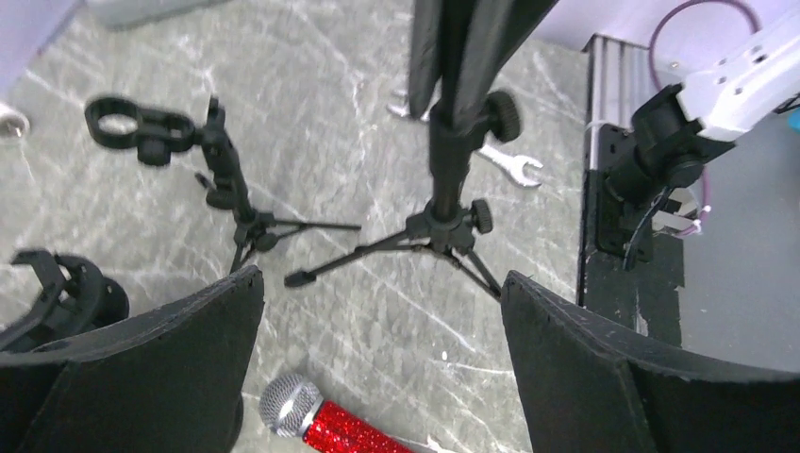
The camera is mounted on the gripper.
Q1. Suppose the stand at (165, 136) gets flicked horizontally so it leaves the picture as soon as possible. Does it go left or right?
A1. Left.

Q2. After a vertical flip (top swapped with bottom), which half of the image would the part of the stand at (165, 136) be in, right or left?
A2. Left.

